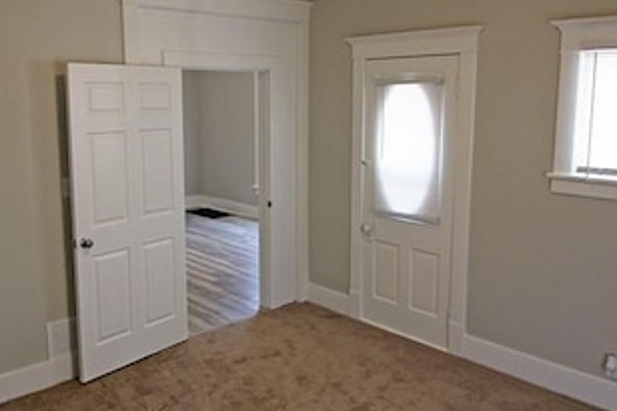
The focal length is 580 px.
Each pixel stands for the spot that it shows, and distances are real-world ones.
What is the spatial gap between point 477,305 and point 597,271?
2.65 ft

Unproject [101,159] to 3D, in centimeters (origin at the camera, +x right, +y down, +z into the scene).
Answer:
(-129, -29, 349)

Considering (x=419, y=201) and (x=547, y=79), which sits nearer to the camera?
(x=547, y=79)

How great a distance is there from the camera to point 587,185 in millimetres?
3381

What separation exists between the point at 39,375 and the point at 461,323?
109 inches

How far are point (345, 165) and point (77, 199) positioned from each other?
2.12 m

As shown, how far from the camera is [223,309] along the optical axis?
15.9 feet

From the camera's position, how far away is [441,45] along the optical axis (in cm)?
388

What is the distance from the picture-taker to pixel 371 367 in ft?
12.8

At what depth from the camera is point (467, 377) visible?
380 cm

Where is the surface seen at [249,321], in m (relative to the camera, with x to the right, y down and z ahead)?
(-0.48, 0.91, 4.62)

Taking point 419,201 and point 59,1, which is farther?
point 419,201

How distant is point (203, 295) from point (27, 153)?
233cm

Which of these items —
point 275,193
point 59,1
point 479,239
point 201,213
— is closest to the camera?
point 59,1

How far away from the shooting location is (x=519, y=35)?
3.54 metres

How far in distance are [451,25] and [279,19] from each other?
1.36 metres

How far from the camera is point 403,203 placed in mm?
4290

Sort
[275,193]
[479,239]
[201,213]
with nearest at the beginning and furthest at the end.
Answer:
[479,239] → [275,193] → [201,213]

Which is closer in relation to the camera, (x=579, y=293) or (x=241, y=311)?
(x=579, y=293)

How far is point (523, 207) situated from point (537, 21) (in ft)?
3.66

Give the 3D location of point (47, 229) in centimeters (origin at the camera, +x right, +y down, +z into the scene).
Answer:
(-160, 14, 344)

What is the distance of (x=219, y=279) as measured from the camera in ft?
18.6

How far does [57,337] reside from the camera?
3.56m
